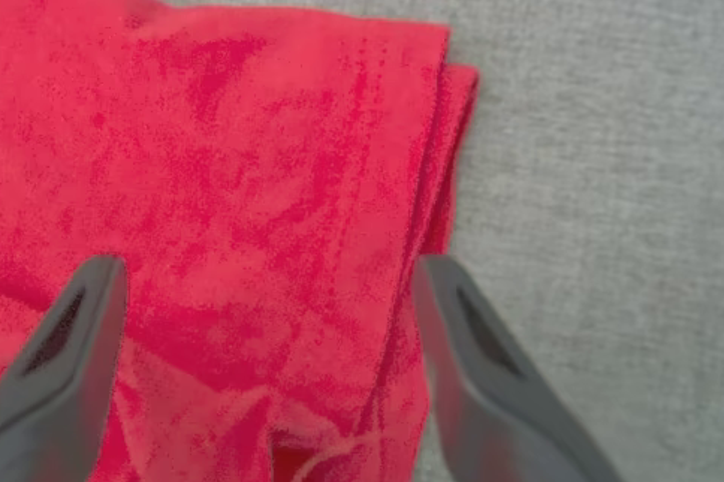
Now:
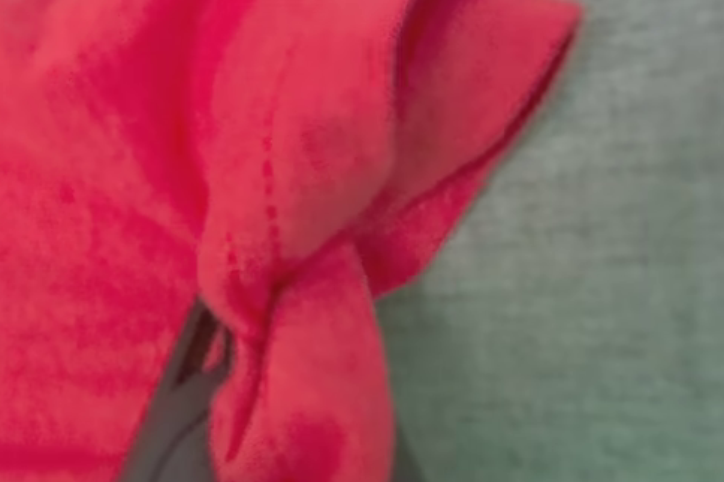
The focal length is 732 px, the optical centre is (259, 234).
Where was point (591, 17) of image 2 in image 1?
[538, 115]
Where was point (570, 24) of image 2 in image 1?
[525, 115]
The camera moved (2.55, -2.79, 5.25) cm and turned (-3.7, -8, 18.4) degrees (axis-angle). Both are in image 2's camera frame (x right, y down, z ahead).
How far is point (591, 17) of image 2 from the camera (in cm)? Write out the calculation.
In image 1: (538, 115)
Lens distortion: small
Without the rotation = (538, 115) rotated by (3.7, 8, -18.4) degrees = (601, -49)
Shift in y = -49 - 17 = -66 px
Pixels from centre = -49 - 234 = -283 px
Depth = (focal length × move down - pixels from centre × move ahead) / shift = (732 × (-2.79) - (-283) × 5.25) / (-66) = (-2042.28 - (-1485.75)) / (-66) = -556.53 / (-66) = 8.4 cm
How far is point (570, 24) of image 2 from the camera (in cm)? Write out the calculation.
In image 1: (525, 115)
Lens distortion: small
Without the rotation = (525, 115) rotated by (3.7, 8, -18.4) degrees = (587, -44)
Shift in y = -44 - 24 = -68 px
Pixels from centre = -44 - 234 = -278 px
Depth = (focal length × move down - pixels from centre × move ahead) / shift = (732 × (-2.79) - (-278) × 5.25) / (-68) = (-2042.28 - (-1459.5)) / (-68) = -582.78 / (-68) = 8.6 cm
